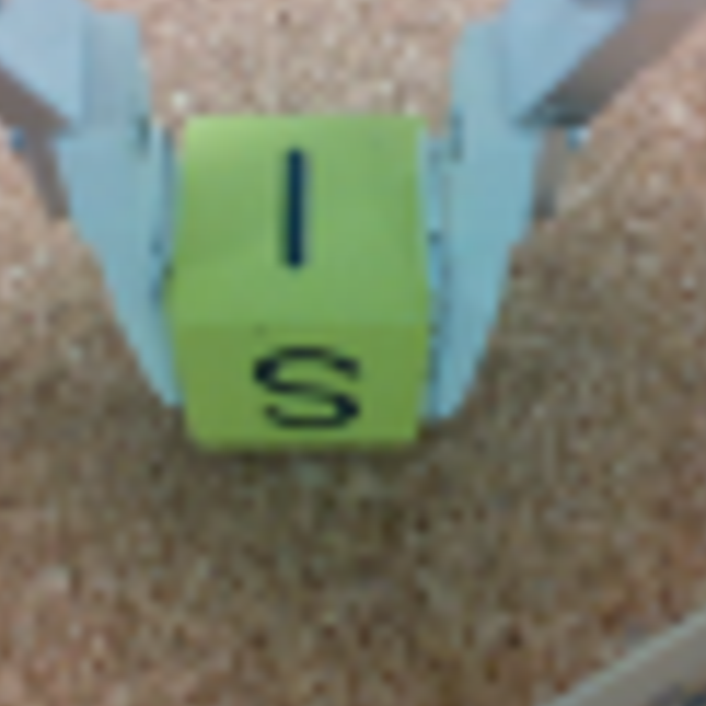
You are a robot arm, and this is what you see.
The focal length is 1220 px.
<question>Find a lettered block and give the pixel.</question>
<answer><306, 283></answer>
